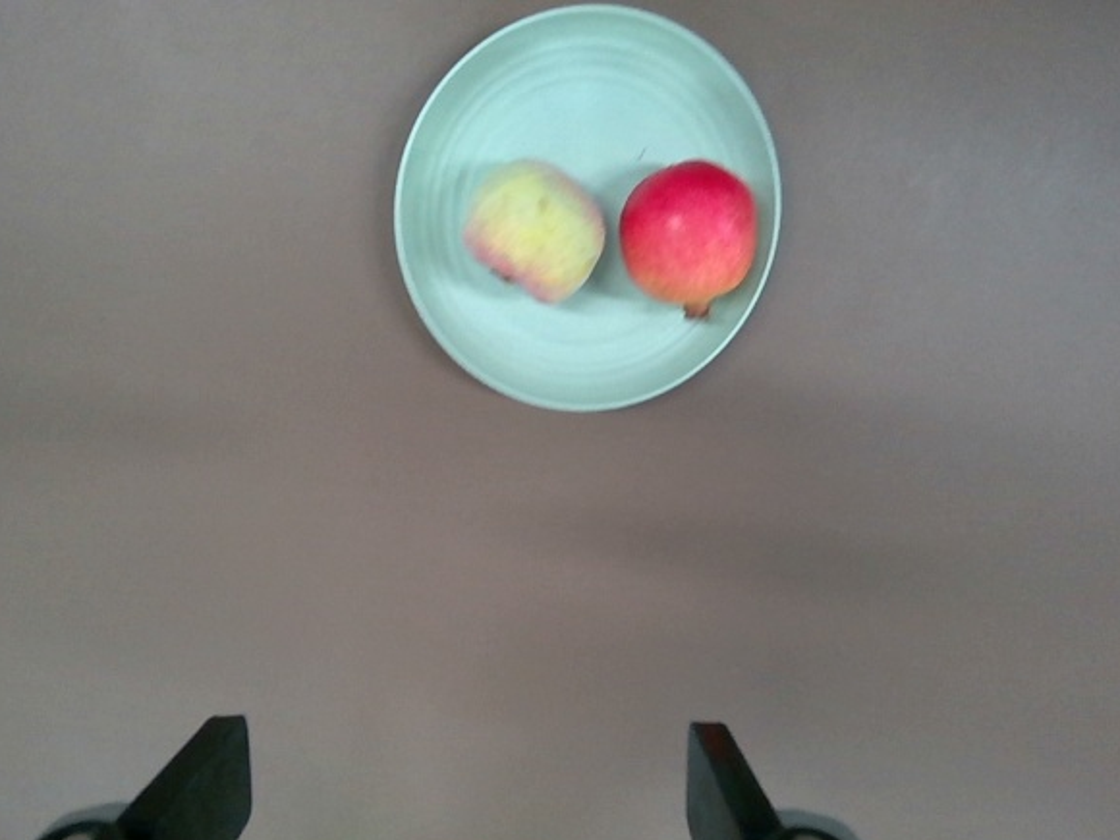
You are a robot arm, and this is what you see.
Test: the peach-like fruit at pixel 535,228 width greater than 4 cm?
Yep.
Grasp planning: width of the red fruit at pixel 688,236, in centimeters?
7.7 cm.
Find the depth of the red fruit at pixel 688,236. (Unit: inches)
15.6 in.
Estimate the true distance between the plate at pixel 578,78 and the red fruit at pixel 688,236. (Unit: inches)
4.8 in.
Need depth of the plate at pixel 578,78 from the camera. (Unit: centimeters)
42.9 cm.
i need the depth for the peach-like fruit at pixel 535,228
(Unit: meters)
0.410 m.
